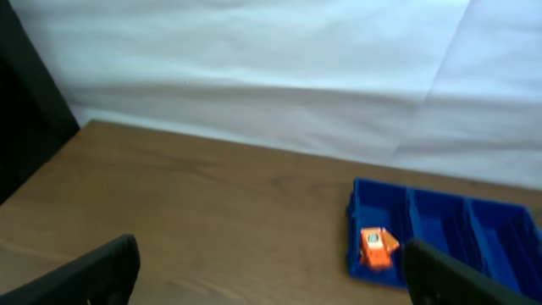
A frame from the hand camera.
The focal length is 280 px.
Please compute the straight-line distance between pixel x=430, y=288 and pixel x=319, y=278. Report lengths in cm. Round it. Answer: Roughly 43cm
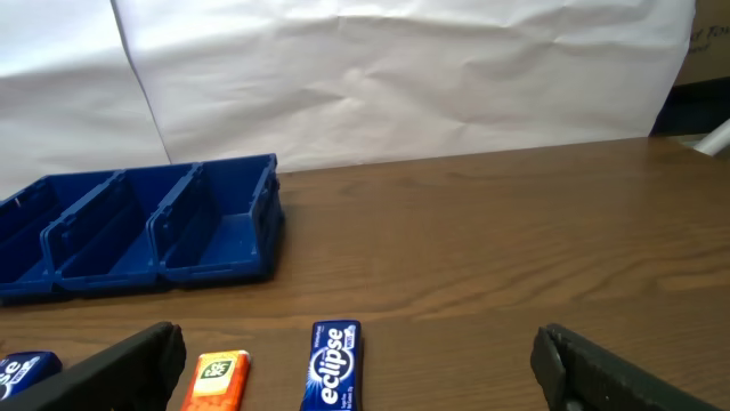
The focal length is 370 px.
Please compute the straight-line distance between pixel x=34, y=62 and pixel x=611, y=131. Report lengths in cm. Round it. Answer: Roughly 89cm
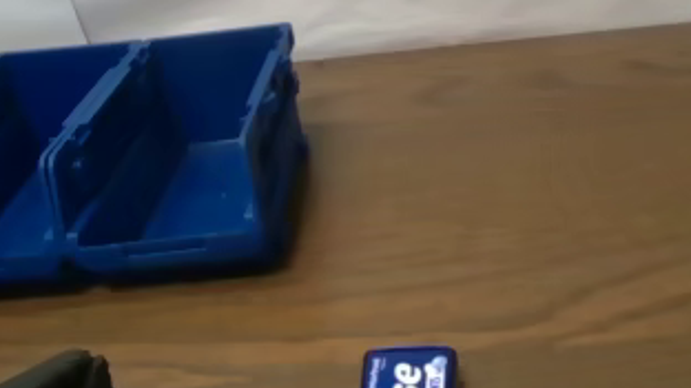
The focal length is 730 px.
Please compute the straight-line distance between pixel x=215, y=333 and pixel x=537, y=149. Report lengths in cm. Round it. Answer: Roughly 23cm
